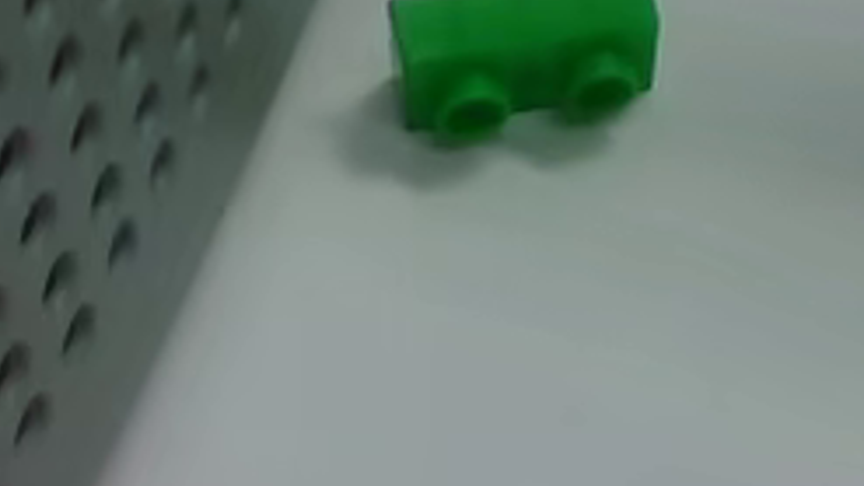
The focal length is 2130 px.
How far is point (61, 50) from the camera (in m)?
0.19
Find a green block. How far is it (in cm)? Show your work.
Location: (543, 40)
Edges: (400, 74), (656, 34)
Apparent size = √((656 - 400)² + (74 - 34)²) = 259 px
True size ≈ 3.1 cm
Distance = focal length · true size / apparent size = 2130 · 3.1 / 259 = 25.5 cm
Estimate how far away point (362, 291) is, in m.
0.25
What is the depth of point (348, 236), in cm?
25.5
